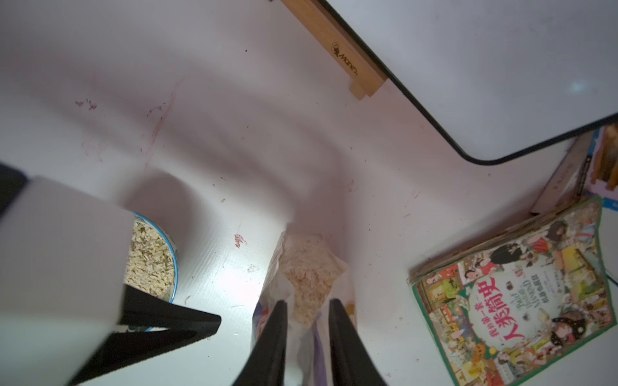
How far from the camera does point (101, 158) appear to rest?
0.26 metres

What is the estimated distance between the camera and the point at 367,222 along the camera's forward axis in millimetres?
272

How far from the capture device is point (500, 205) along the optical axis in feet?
0.91

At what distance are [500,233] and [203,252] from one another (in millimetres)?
358

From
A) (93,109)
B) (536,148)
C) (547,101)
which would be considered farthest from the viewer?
(93,109)

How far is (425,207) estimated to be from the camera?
0.28m

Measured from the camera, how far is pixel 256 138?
0.27m

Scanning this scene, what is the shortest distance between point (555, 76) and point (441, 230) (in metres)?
0.17

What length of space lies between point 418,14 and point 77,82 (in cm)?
37.0

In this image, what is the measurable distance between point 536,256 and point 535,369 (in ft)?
0.47

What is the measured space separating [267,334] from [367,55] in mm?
235

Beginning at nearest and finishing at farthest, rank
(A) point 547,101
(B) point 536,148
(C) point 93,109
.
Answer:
(A) point 547,101 < (B) point 536,148 < (C) point 93,109

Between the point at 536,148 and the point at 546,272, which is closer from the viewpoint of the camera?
the point at 536,148

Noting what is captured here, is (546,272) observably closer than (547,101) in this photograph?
No

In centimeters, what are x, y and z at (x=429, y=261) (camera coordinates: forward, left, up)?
(27.6, -15.9, -8.6)

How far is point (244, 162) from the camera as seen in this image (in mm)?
265

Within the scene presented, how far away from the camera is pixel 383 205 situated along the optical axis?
0.27 meters

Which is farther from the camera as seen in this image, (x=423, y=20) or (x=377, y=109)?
(x=377, y=109)

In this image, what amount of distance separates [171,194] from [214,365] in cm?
20.3

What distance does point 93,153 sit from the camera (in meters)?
0.26

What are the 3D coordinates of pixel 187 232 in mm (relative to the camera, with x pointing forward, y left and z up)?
(263, 142, -48)

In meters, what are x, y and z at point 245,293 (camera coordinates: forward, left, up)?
(0.267, 0.074, -0.120)

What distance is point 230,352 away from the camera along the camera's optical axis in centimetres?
26.6
